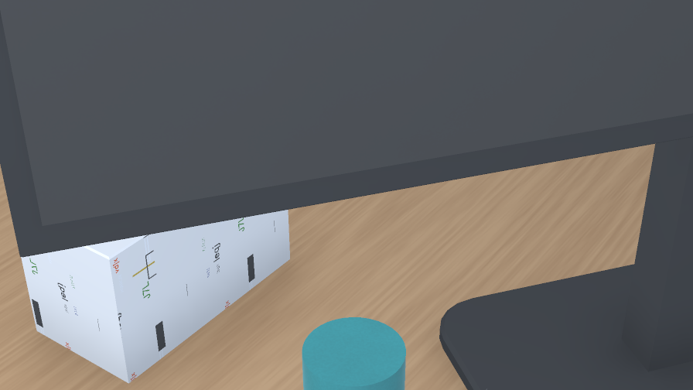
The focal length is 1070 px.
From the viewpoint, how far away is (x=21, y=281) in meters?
0.58

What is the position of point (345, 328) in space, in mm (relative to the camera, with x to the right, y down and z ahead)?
(0, 39, 315)

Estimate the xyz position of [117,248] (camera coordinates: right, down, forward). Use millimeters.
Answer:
(-103, 24, 481)

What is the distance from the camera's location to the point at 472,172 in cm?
39.8

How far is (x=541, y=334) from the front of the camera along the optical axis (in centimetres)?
52.9

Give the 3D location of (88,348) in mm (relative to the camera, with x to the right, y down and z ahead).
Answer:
(-126, 75, 523)

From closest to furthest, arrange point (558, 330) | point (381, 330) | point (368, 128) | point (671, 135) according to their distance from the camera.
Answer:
point (381, 330) → point (368, 128) → point (671, 135) → point (558, 330)

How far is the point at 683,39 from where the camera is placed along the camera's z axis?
39.6 cm

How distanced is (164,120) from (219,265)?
0.21m

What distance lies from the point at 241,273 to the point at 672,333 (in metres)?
0.22

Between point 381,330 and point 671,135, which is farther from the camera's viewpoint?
point 671,135

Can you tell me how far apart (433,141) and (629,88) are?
0.260 feet

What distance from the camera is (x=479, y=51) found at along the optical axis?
1.216 ft

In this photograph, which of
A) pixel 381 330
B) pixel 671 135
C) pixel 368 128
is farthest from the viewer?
pixel 671 135

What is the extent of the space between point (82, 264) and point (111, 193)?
0.14 meters

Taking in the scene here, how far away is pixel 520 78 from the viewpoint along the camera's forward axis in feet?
1.25

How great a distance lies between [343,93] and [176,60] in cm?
5.9

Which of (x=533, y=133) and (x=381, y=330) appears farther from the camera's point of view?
(x=533, y=133)

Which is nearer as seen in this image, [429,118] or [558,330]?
[429,118]

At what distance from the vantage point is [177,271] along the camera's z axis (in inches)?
20.38

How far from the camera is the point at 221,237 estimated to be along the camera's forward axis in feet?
1.77

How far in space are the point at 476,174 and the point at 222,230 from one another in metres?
0.18

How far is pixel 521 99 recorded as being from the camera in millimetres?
387
